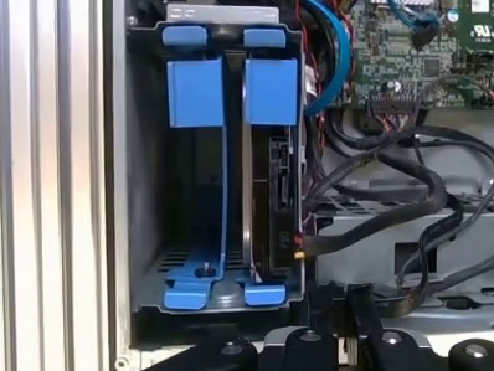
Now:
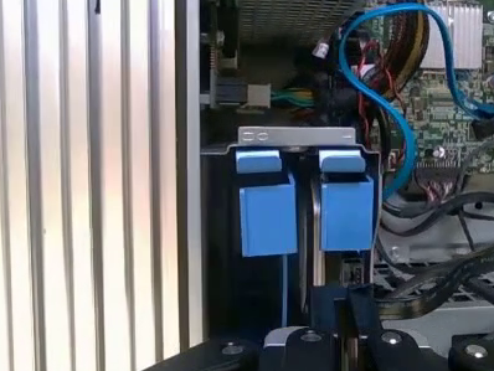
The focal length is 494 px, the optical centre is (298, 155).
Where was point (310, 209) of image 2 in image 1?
[240, 93]
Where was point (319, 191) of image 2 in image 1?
[245, 70]
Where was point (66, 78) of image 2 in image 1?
[34, 12]
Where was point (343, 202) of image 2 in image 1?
[266, 78]
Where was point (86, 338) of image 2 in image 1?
[51, 263]
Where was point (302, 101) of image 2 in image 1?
hidden
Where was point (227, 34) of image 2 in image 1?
out of view
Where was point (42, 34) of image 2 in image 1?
out of view
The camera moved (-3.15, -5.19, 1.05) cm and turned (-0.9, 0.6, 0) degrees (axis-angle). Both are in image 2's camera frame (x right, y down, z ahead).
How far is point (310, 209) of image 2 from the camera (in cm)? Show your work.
Match in image 1: (240, 93)
Lens distortion: small
With the camera's turn undone = (240, 93) rotated by (0.9, -0.6, 0) degrees = (235, 85)
Parallax in y = 85 − 209 = -124 px
Pixels from centre = 85 − 155 = -70 px
Depth = (focal length × move down − pixels from centre × move ahead) / parallax = (494 × (-5.19) − (-70) × 1.05) / (-124) = (-2563.86 − (-73.5)) / (-124) = -2490.36 / (-124) = 20.1 cm
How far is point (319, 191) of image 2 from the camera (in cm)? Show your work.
Match in image 1: (245, 70)
Lens distortion: small
With the camera's turn undone = (245, 70) rotated by (0.9, -0.6, 0) degrees = (240, 62)
Parallax in y = 62 − 191 = -129 px
Pixels from centre = 62 − 155 = -93 px
Depth = (focal length × move down − pixels from centre × move ahead) / parallax = (494 × (-5.19) − (-93) × 1.05) / (-129) = (-2563.86 − (-97.65)) / (-129) = -2466.21 / (-129) = 19.1 cm
